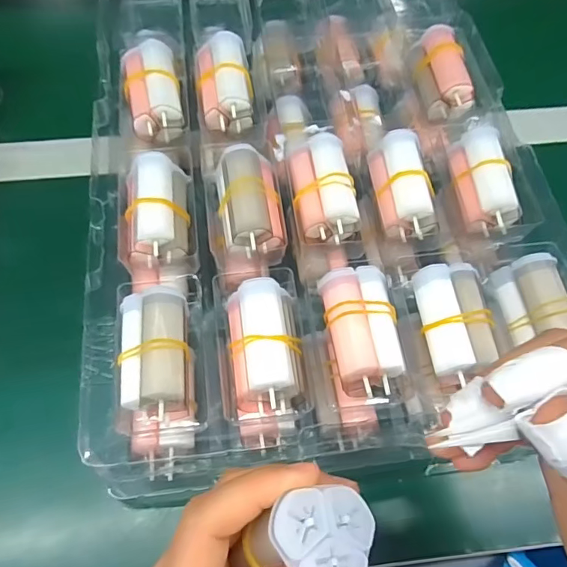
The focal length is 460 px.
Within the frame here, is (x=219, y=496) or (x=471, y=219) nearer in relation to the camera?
(x=219, y=496)

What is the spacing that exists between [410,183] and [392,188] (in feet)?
0.035

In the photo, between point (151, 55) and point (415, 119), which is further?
point (415, 119)

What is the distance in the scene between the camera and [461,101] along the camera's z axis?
336mm

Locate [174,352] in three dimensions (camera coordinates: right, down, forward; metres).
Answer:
(-0.055, 0.035, 0.230)

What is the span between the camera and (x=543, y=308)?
24.8cm

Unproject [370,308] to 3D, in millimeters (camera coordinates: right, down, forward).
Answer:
(45, 14, 242)

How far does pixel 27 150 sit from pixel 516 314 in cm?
39.4

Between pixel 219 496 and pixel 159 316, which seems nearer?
pixel 219 496

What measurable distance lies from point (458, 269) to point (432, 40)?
7.52 inches

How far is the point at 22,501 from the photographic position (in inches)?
9.88

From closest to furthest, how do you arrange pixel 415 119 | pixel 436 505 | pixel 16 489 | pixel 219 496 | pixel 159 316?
1. pixel 219 496
2. pixel 159 316
3. pixel 16 489
4. pixel 436 505
5. pixel 415 119

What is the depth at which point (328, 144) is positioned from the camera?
29.8cm

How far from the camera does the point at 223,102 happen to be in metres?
0.315

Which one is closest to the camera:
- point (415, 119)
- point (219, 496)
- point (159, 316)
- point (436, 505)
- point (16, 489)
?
point (219, 496)

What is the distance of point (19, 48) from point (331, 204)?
1.148m

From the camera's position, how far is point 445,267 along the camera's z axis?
25.8cm

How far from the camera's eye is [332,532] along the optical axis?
145 millimetres

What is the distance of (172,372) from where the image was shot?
0.226 m

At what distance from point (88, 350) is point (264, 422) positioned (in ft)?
0.334

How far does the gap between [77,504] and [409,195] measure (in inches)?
10.36

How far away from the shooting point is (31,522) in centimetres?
24.4

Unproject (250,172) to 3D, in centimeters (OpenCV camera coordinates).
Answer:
(-2.0, -6.5, 28.6)
